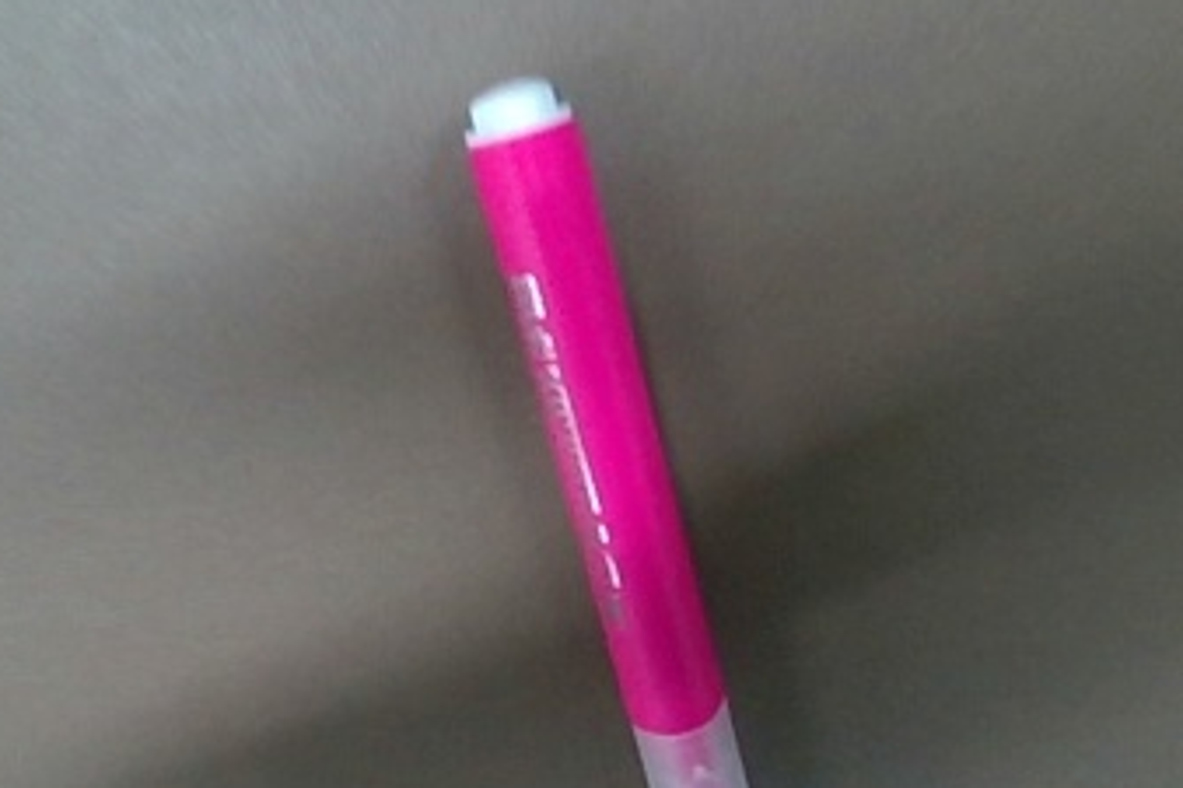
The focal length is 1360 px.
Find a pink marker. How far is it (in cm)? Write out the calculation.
Position in the image: (530, 162)
Endpoints: (573, 517), (674, 489)
Span in pixels = sqrt((674 - 573)**2 + (517 - 489)**2) = 105 px
Physical span ~ 1.5 cm
Distance = focal length * physical span / span in pixels = 1360 * 1.5 / 105 = 19.4 cm
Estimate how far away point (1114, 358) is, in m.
0.205
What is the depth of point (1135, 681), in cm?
22.0
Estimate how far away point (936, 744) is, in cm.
22.1
